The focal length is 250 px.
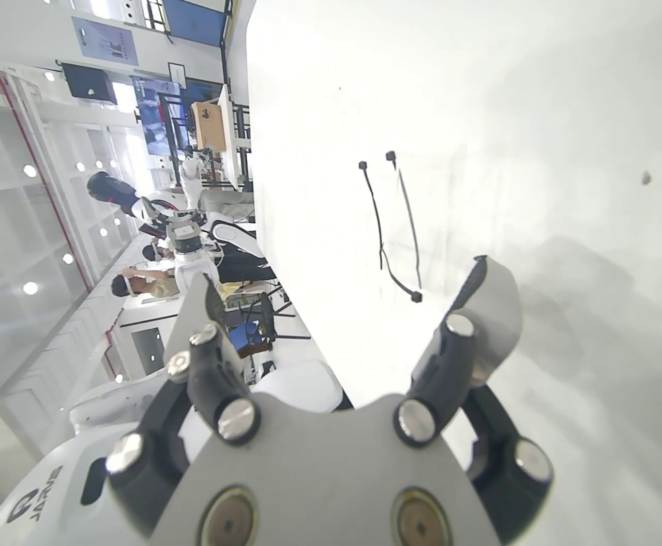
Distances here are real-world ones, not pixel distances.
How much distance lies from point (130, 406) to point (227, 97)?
1472 mm

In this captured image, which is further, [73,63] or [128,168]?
[128,168]

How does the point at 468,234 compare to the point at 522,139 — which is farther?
the point at 468,234

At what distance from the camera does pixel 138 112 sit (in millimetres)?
3878

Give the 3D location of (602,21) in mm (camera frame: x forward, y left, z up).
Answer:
(81, -95, 86)

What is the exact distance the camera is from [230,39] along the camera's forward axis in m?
3.317

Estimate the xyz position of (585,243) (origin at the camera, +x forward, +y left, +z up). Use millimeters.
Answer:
(93, -100, 7)

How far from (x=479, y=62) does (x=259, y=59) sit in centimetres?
53.6

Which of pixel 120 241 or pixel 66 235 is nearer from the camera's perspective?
pixel 66 235

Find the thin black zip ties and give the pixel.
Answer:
(411, 222)

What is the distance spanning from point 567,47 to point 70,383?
571.8 centimetres

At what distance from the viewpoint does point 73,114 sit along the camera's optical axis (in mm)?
3726

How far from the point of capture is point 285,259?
0.503 m

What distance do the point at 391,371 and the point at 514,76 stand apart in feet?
0.720

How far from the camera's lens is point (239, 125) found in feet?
7.066

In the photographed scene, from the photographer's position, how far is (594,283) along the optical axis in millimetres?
93

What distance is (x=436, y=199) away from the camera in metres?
0.153

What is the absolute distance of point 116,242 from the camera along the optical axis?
502.6 cm
